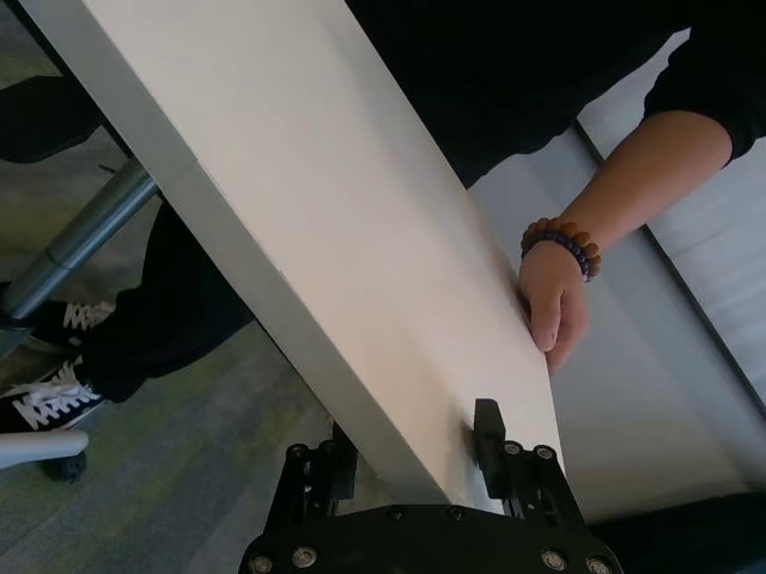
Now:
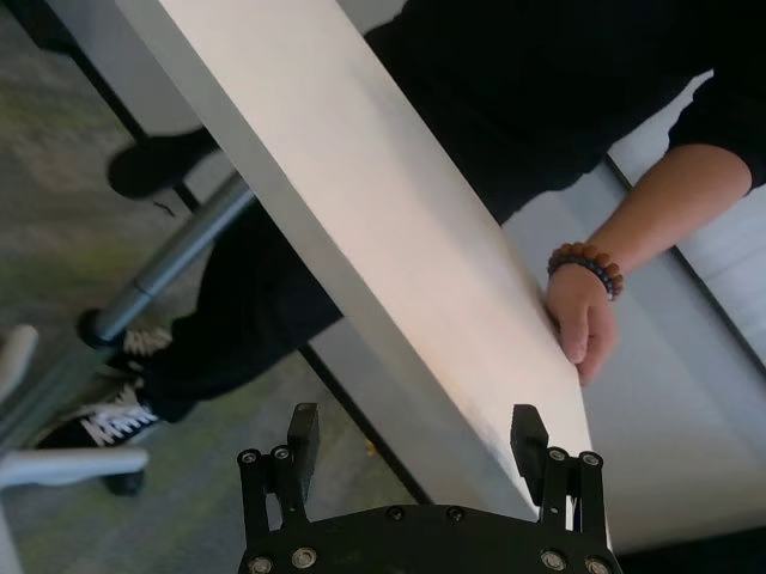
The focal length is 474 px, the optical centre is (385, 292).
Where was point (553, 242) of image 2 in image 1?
[523, 216]
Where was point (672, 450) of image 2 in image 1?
[633, 426]
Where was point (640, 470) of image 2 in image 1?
[602, 446]
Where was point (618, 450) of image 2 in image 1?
[581, 426]
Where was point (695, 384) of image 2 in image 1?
[658, 362]
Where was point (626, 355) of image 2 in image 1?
[592, 333]
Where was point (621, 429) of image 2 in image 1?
[585, 406]
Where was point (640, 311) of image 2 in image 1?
[608, 288]
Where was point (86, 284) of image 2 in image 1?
[19, 252]
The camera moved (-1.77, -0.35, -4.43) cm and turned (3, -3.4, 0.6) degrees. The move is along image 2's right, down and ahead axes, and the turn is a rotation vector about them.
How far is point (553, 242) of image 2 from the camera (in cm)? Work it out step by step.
Match in image 1: (523, 216)
Lens distortion: small
Corrected for the turn = (523, 216) rotated by (-3, 3.4, -0.6) degrees = (552, 238)
Disparity in y = 238 − 242 = -4 px, too small to triangulate
Estimated depth ≈ 113.8 cm
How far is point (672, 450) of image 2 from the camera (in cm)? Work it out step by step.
Match in image 1: (633, 426)
Lens distortion: small
Corrected for the turn = (633, 426) rotated by (-3, 3.4, -0.6) degrees = (676, 455)
Disparity in y = 455 − 450 = 5 px, too small to triangulate
Estimated depth ≈ 123.7 cm
